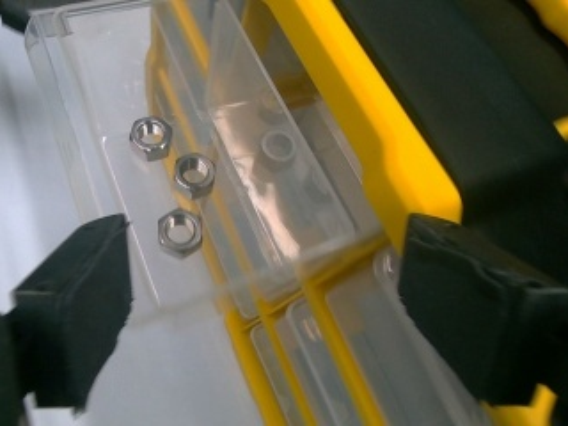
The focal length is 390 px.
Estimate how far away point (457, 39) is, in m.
0.14
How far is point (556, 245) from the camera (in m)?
0.12
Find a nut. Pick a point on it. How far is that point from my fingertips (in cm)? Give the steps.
Where the fingertips would meet: pixel (260, 235), depth ≈ 11.2 cm
Nut: pixel (151, 135), depth ≈ 20.4 cm
Ahead = object depth − fingertip depth = 20.4 − 11.2 = 9.2 cm
Right of the fingertips ≈ -5.0 cm
Down from the fingertips ≈ -4.7 cm
Total distance = √(ahead² + right² + down²) = √(9.2² + (-5.0)² + (-4.7)²) = 11.5 cm
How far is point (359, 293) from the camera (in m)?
0.17
